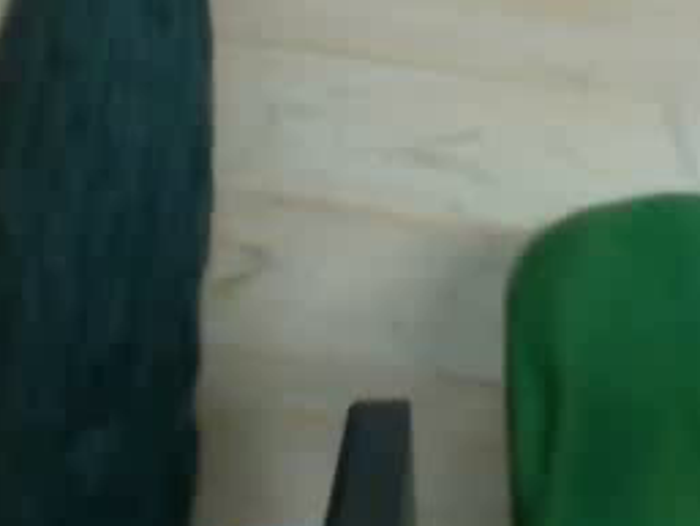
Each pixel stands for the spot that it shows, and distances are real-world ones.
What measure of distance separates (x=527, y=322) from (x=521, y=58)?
0.070 m

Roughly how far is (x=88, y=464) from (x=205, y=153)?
0.162ft

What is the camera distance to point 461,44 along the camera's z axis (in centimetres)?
26.4

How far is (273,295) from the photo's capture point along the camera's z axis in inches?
9.97

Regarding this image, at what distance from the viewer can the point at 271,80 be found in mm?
263

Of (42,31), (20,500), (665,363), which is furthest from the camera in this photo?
(42,31)

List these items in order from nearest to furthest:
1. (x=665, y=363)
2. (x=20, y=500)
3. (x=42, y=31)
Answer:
(x=665, y=363), (x=20, y=500), (x=42, y=31)

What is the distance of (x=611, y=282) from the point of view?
0.202 metres

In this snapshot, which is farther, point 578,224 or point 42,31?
point 42,31

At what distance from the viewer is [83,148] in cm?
23.5

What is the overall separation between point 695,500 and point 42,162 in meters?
0.102

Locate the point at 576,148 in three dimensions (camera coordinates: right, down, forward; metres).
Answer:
(0.036, -0.018, 0.258)

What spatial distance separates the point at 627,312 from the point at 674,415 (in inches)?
0.56

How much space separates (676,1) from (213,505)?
10.8 cm

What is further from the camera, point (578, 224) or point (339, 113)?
point (339, 113)

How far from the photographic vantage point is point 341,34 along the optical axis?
0.265 meters

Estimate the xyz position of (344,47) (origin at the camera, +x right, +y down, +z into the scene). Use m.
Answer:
(-0.001, -0.035, 0.264)

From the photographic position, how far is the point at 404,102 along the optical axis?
261 mm

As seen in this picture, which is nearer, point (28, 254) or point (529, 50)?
point (28, 254)

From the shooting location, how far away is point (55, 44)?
0.242 meters

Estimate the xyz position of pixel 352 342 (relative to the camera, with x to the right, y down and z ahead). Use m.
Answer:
(0.000, 0.012, 0.251)

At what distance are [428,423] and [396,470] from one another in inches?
3.09

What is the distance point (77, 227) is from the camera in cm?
23.0
